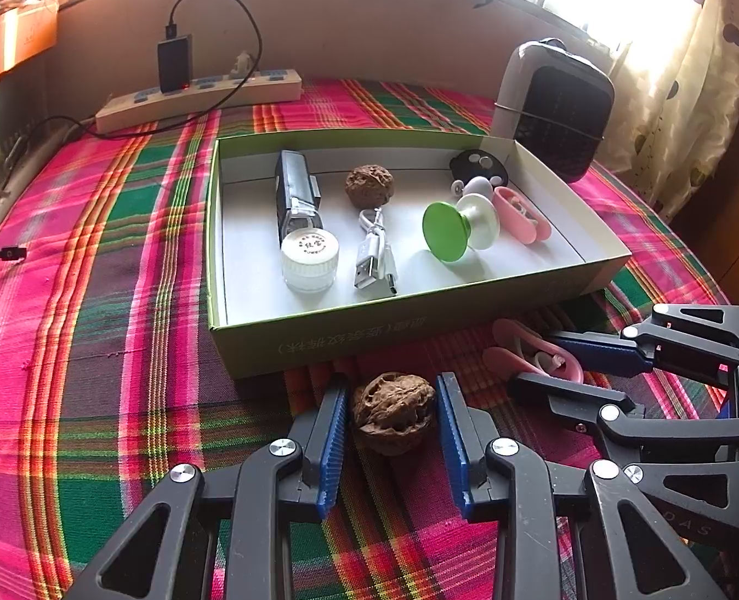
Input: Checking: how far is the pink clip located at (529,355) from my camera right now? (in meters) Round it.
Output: approx. 0.14m
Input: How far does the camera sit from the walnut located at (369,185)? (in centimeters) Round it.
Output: approx. 19cm
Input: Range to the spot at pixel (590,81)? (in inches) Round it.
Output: approx. 8in
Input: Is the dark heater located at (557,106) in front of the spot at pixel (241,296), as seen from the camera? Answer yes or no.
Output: no
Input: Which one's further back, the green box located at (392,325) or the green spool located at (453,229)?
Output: the green spool
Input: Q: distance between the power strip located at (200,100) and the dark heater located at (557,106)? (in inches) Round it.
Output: approx. 14in
